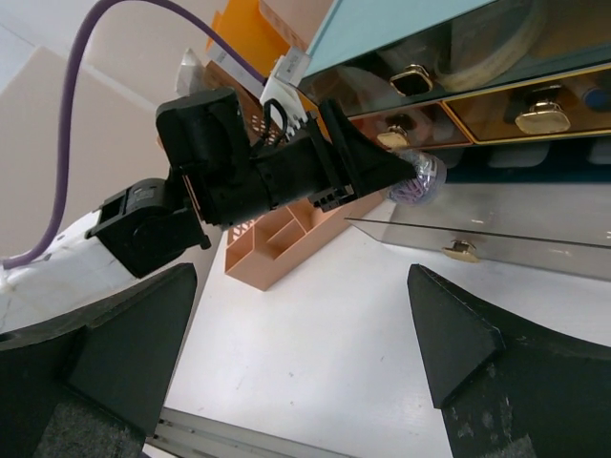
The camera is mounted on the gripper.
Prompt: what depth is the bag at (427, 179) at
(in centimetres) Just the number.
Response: 36.4

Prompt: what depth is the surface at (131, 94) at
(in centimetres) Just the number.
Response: 97.0

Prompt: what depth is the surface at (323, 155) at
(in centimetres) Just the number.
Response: 34.3

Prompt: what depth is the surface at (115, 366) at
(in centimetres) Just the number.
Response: 9.2

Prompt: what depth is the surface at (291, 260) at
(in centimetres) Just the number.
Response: 65.8

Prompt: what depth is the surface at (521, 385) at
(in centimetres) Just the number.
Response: 6.8

